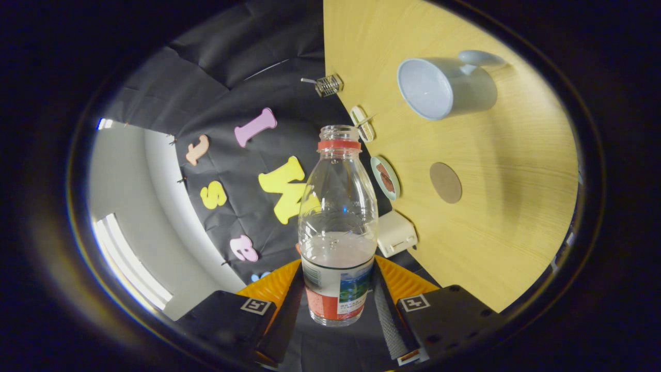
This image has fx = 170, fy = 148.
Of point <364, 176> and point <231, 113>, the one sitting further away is point <231, 113>.
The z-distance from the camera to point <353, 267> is 10.2 cm.
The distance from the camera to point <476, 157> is 17.6 cm.
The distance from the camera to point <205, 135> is 88.0 cm.
